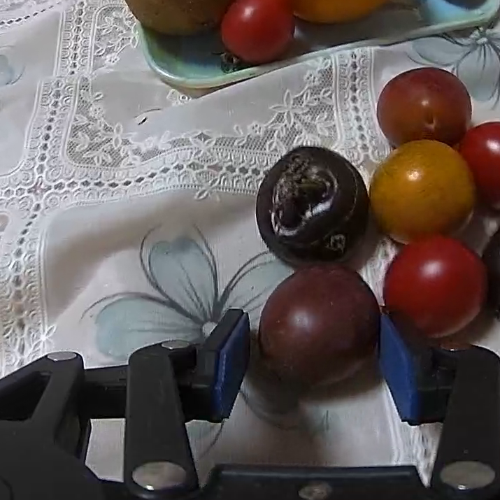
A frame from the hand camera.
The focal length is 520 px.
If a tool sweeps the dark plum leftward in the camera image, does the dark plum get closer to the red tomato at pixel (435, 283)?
no
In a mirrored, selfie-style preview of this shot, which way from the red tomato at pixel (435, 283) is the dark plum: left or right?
right
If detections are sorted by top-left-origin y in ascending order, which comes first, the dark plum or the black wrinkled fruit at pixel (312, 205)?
the black wrinkled fruit
